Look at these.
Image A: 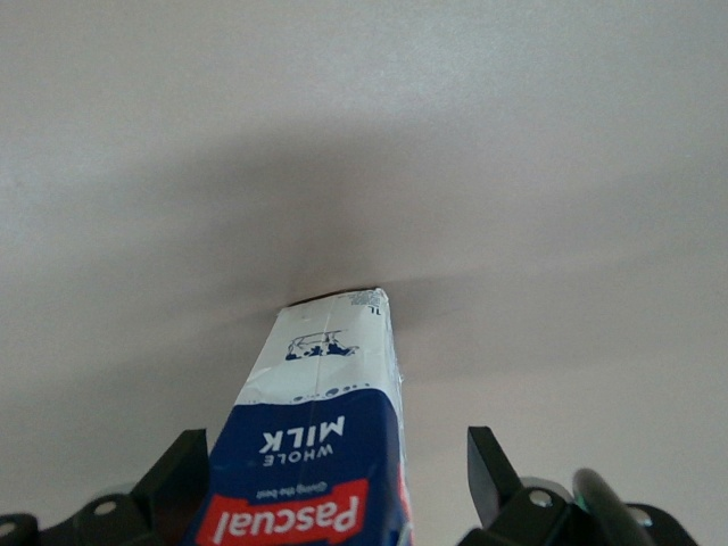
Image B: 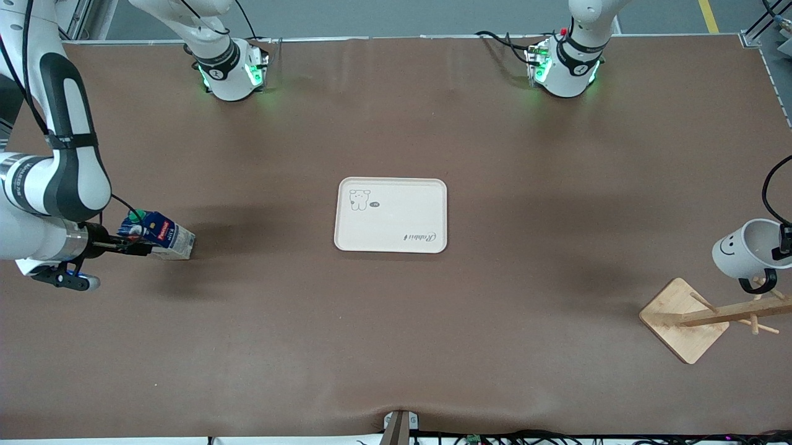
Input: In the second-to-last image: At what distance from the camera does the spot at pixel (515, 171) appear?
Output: approximately 26.8 cm
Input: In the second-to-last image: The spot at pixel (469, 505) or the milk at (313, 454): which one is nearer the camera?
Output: the milk at (313, 454)
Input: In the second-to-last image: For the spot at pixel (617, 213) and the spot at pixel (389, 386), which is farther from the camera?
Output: the spot at pixel (617, 213)
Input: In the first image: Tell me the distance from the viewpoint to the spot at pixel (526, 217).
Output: approximately 27.8 cm
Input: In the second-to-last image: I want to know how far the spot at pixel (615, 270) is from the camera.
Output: approximately 29.0 cm
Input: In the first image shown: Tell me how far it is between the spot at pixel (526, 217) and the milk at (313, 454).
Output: approximately 20.5 cm
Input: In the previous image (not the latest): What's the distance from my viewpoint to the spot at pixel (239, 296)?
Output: approximately 29.5 cm
